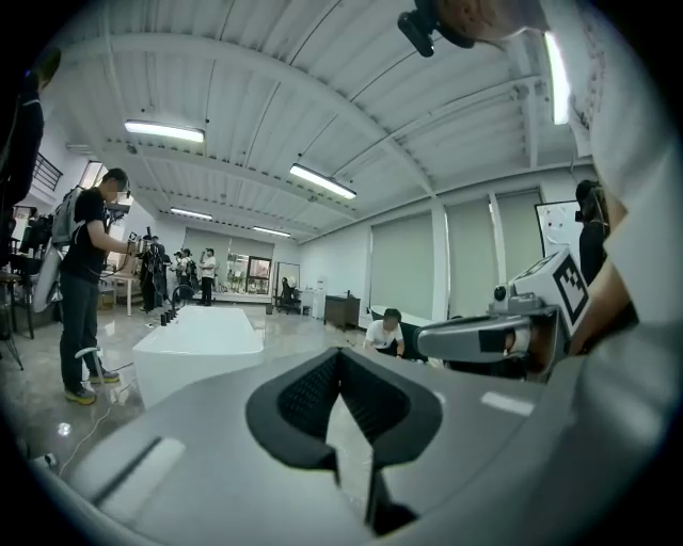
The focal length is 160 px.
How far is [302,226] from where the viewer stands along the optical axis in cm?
468.4

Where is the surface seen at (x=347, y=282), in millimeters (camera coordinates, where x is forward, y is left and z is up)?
(4067, -179, -213)

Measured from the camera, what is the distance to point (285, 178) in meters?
2.57

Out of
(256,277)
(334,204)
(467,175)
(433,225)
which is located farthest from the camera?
(256,277)

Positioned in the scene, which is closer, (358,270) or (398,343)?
(398,343)

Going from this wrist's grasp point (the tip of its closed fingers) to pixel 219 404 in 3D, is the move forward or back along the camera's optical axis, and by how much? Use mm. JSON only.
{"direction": "back", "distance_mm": 63}

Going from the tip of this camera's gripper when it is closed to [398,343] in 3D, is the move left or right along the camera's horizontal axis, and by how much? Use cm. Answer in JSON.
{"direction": "right", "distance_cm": 72.3}

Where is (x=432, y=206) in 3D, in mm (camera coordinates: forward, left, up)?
(2535, -1657, 1212)

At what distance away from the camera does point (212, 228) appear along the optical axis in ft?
13.97

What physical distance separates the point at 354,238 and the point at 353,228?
0.905ft

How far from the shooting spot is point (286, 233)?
4.76 meters

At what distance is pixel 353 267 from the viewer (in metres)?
3.96

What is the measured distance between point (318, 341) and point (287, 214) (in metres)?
3.30

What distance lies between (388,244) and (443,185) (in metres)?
1.59

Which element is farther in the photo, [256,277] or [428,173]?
[256,277]

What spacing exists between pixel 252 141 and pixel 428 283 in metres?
3.55

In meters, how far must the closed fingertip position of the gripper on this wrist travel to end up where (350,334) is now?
3.29

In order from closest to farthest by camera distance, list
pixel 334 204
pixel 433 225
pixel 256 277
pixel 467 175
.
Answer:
pixel 467 175
pixel 433 225
pixel 334 204
pixel 256 277

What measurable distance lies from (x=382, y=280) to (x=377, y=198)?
174.4 centimetres

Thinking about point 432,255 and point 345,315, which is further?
point 345,315

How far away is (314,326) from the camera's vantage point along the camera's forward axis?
3.53 meters

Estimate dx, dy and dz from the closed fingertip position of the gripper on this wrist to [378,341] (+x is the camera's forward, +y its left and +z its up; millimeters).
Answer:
(1737, -455, -779)

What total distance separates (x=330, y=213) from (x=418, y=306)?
2.96m

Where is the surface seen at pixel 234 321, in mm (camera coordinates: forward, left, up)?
(1302, 980, -444)

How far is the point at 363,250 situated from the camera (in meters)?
3.77

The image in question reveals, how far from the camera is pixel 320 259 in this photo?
503.0cm

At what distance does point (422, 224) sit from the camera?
2.83 metres
